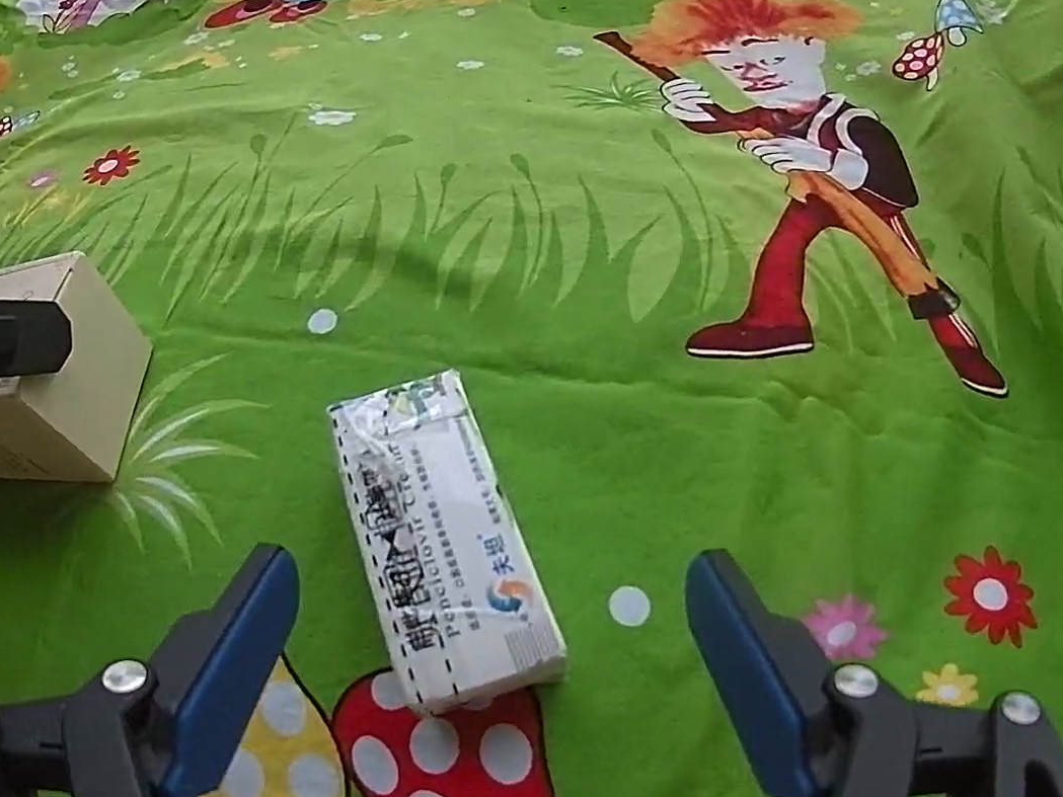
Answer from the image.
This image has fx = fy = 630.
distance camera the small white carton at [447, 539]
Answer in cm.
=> 12.6 centimetres
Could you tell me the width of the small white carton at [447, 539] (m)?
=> 0.033 metres
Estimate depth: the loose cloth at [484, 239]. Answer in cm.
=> 20.8 centimetres
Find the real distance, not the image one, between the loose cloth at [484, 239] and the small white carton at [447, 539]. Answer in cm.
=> 11.5 centimetres
